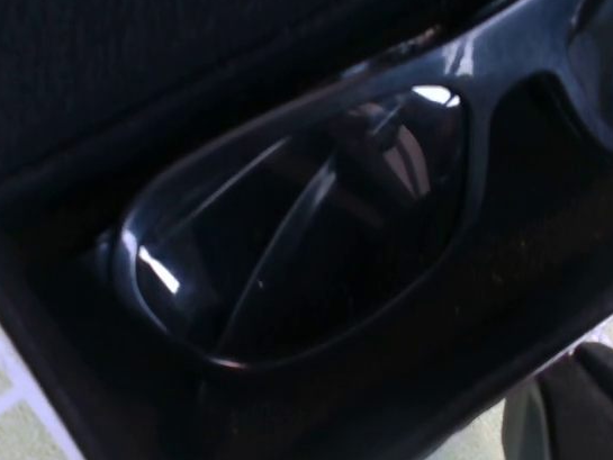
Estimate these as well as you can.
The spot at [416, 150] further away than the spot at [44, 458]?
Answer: No.
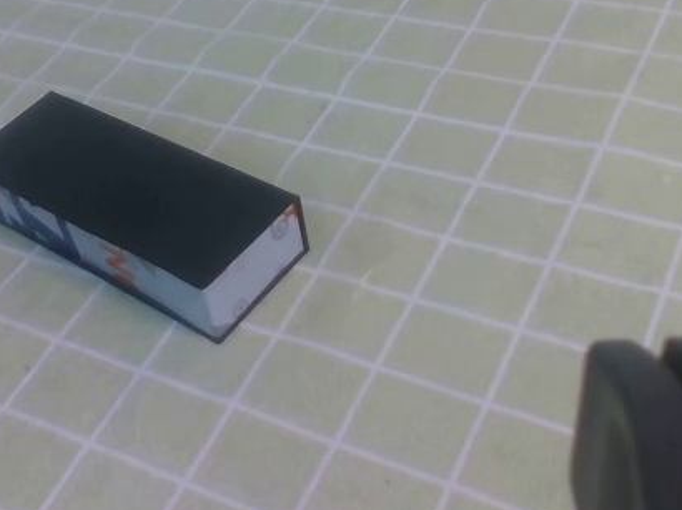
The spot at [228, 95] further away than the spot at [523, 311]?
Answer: Yes.
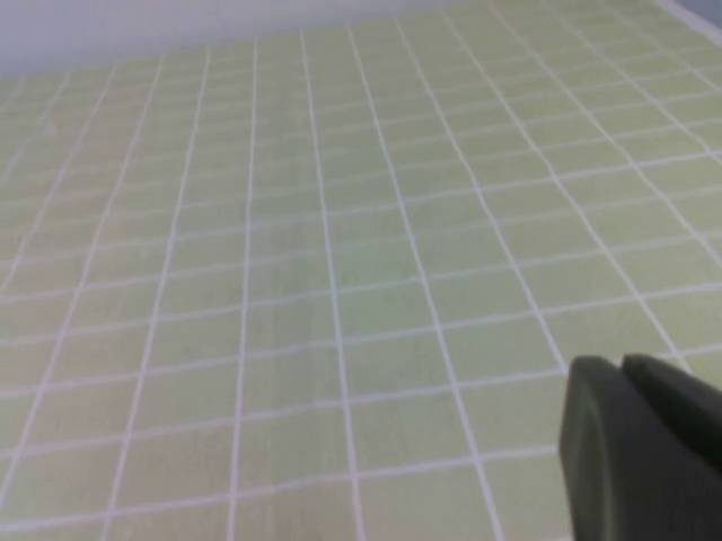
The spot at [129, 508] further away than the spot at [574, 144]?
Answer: No.
